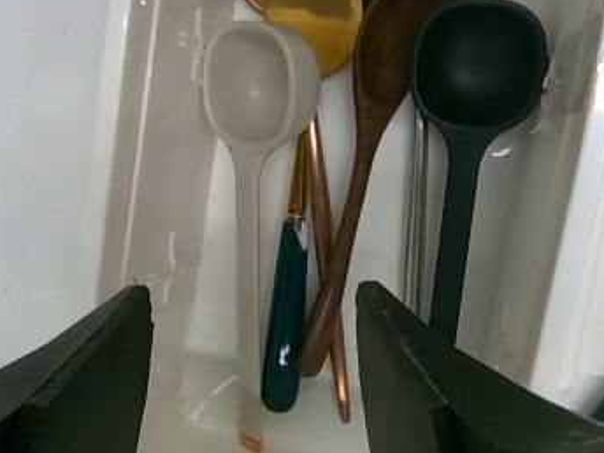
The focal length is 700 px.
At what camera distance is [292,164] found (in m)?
0.28

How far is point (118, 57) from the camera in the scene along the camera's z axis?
7.91 inches

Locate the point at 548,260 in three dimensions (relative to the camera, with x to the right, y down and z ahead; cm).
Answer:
(6.8, 0.9, 19.4)

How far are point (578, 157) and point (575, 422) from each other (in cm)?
12.1

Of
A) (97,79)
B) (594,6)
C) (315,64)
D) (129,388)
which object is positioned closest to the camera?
(129,388)

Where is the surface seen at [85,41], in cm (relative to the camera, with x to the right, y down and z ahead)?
(-9.5, -8.1, 29.7)

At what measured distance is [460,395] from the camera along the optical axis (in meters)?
0.09

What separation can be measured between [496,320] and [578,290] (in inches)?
3.03

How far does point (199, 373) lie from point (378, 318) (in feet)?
0.66

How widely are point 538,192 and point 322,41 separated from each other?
0.308ft

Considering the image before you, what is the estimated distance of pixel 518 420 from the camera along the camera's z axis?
0.249ft

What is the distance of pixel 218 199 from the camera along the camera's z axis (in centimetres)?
29.3

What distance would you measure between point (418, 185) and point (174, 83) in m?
0.10

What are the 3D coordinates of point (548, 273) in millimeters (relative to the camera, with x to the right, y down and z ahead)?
(67, 13, 192)

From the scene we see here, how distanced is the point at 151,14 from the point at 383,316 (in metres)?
0.14

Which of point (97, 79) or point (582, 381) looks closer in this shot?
point (582, 381)

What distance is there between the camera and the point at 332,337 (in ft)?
0.93

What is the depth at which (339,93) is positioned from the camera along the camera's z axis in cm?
27.7

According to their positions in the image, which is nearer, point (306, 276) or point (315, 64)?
point (315, 64)

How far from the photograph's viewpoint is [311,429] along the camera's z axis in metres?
0.30

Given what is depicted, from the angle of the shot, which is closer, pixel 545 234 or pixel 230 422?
pixel 545 234

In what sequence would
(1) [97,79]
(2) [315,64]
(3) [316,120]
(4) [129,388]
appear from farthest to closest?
(1) [97,79] → (3) [316,120] → (2) [315,64] → (4) [129,388]

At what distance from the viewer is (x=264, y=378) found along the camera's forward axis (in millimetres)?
285
